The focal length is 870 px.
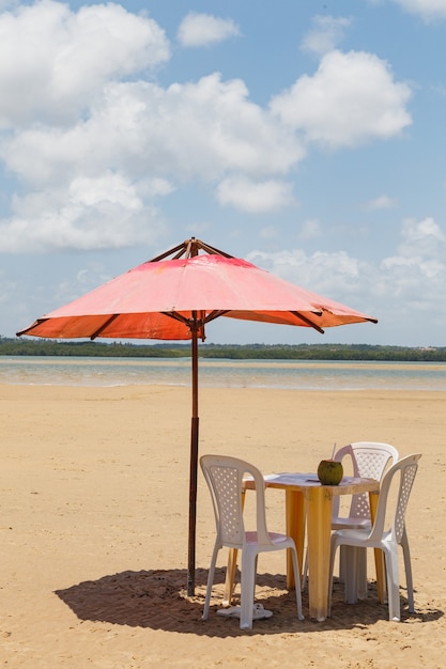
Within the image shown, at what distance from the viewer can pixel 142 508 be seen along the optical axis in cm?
996

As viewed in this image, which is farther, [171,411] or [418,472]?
[171,411]

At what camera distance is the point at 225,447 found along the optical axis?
52.2 ft

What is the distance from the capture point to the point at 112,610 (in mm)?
6258

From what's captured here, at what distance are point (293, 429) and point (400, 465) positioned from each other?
42.9 feet

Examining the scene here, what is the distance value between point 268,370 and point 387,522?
58444mm

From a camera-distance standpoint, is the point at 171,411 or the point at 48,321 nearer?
the point at 48,321

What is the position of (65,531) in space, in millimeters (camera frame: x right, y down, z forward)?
(-1571, 1972, 8672)

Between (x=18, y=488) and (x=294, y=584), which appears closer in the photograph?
(x=294, y=584)

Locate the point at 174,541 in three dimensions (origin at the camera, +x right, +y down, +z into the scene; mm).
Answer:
(-471, 2025, 8492)

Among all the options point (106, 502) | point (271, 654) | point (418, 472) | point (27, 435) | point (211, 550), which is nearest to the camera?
point (271, 654)

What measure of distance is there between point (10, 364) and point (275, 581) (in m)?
69.0

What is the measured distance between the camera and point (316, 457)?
1455 centimetres

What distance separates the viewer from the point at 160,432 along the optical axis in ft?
58.8

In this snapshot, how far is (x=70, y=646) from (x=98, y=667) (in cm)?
44

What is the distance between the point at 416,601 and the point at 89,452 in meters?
8.93

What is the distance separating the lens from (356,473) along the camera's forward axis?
283 inches

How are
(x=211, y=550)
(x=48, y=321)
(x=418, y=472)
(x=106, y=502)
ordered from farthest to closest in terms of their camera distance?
1. (x=418, y=472)
2. (x=106, y=502)
3. (x=211, y=550)
4. (x=48, y=321)

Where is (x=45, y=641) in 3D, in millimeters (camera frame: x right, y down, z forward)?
(-1136, 1967, 5551)

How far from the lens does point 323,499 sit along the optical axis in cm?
602

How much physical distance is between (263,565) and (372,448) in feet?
5.09

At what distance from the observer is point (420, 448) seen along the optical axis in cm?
1600

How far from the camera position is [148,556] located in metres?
7.91
